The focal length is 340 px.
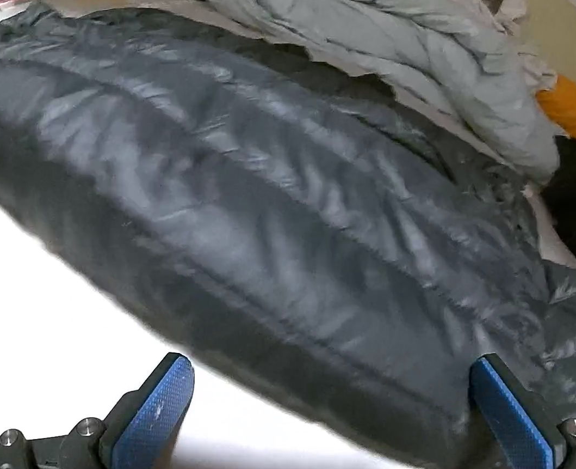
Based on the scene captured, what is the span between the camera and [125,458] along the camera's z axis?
0.06 metres

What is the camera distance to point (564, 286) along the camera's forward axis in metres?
0.16

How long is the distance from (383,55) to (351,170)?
585 millimetres

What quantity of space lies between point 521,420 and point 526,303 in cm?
9.2

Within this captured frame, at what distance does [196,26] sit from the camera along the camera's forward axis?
0.955ft

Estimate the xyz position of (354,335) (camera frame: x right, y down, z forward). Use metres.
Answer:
(0.019, 0.029, 0.092)

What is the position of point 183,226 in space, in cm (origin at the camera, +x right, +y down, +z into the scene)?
(-3.0, -0.2, 9.4)

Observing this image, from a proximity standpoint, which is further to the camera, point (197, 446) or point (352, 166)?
point (352, 166)

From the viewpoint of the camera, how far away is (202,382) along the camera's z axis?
10.9cm

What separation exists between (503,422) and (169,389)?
99 mm

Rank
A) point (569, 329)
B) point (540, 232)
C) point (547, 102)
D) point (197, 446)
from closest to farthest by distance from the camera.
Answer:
point (197, 446) < point (569, 329) < point (540, 232) < point (547, 102)

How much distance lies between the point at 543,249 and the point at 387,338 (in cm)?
35.8

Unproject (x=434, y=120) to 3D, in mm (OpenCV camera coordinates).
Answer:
(253, -207, 531)

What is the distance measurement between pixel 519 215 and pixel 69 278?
303mm

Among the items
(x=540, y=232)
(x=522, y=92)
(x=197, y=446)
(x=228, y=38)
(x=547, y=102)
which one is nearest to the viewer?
(x=197, y=446)

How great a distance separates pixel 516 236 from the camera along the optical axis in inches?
6.48

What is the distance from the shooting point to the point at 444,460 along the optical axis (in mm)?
92

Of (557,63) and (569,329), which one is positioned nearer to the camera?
(569,329)

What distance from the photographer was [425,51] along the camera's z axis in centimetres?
57.0

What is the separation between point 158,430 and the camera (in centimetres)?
7.8

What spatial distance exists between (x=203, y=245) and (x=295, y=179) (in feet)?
0.14

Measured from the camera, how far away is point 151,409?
0.08 metres

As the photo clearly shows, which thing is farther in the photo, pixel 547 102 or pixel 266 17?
pixel 547 102
